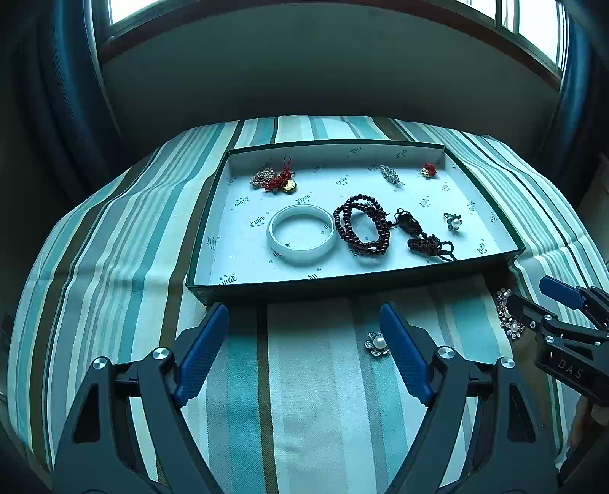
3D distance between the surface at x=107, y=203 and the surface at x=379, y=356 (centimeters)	45.8
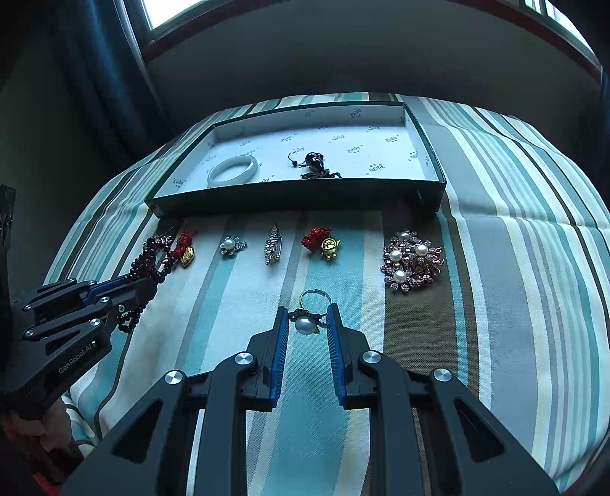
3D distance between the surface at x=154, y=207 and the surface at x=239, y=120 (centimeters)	21.2
